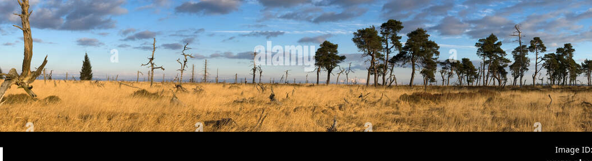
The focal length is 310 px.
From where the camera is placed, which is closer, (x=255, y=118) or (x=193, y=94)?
(x=255, y=118)

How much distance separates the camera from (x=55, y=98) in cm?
1304

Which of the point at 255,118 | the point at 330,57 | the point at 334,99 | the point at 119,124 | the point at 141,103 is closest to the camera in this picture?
the point at 119,124

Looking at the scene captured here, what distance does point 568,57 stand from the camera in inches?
2501

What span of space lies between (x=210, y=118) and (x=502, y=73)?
79.5m

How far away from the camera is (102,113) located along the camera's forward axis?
960 centimetres

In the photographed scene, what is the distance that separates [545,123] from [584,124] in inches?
49.1

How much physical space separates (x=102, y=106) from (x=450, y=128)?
11.8m

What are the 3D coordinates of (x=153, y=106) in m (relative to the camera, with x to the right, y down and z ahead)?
(-5.73, 1.06, 12.35)

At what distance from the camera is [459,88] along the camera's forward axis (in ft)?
133

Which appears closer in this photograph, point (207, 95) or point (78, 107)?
point (78, 107)

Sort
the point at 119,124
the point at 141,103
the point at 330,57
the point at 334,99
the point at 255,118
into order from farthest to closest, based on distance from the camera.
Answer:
the point at 330,57 > the point at 334,99 > the point at 141,103 > the point at 255,118 > the point at 119,124

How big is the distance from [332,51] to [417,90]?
90.5 feet

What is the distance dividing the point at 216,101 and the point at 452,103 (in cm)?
1139

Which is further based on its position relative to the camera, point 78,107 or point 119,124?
point 78,107

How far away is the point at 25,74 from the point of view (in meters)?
9.15

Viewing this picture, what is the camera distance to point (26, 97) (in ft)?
40.4

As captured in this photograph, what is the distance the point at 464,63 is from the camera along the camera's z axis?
66.3m

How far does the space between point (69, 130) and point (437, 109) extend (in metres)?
13.2

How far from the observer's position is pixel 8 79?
8833mm

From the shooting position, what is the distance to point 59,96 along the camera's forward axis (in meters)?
15.5

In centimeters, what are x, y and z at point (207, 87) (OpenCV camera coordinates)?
(-890, 71, 3096)

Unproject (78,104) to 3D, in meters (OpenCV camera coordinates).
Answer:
(-8.35, 0.94, 11.64)
